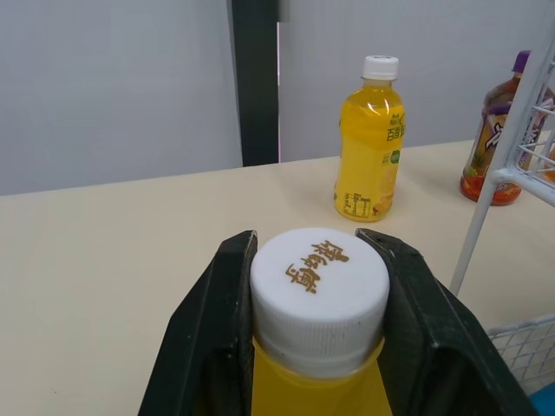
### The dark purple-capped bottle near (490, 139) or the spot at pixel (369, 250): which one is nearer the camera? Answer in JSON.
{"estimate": "spot at pixel (369, 250)"}

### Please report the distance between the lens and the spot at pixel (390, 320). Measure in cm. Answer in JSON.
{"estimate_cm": 7.2}

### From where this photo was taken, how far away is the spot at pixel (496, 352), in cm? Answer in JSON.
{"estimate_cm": 5.9}

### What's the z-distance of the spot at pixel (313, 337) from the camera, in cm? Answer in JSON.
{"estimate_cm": 6.6}

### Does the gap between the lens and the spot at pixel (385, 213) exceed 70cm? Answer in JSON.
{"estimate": false}

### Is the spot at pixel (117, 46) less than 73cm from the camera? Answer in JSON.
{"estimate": true}

